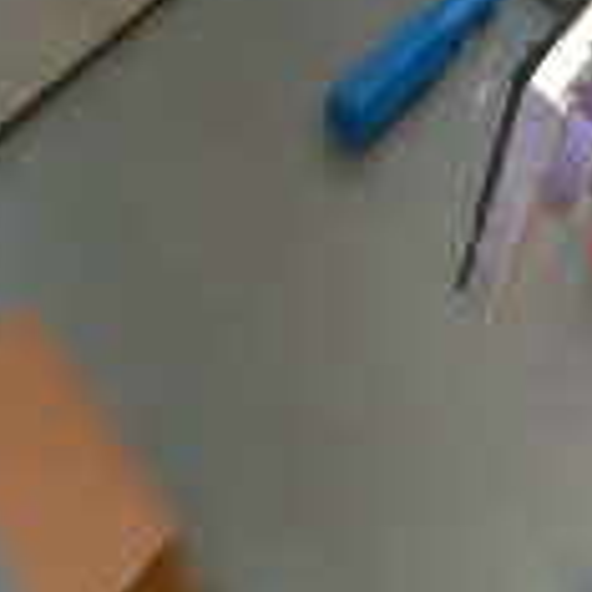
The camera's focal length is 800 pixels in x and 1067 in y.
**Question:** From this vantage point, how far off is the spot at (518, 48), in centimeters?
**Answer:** Roughly 36.6 cm.

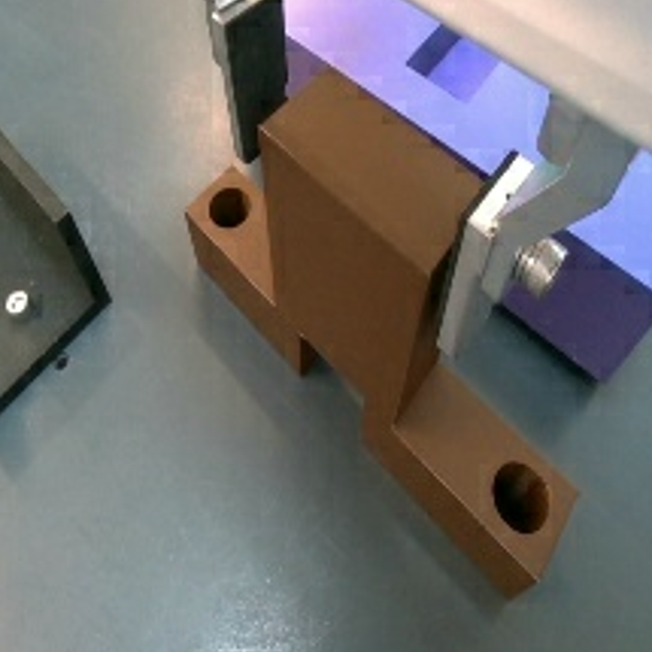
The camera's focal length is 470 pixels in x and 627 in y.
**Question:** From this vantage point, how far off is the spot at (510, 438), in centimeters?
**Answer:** Roughly 17.3 cm.

